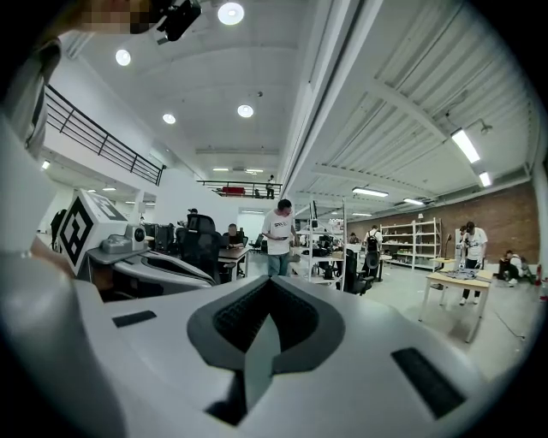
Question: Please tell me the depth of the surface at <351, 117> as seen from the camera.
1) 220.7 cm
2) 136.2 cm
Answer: 2)

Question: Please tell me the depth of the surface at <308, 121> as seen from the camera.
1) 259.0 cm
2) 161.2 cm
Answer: 2)

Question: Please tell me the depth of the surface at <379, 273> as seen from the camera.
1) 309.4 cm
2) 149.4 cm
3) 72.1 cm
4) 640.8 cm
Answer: 1)

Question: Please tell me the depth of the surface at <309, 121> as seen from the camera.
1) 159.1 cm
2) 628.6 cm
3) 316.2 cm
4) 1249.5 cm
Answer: 1)

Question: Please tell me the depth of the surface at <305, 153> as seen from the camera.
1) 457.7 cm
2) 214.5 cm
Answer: 2)

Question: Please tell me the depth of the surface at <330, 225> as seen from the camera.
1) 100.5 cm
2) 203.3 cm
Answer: 2)

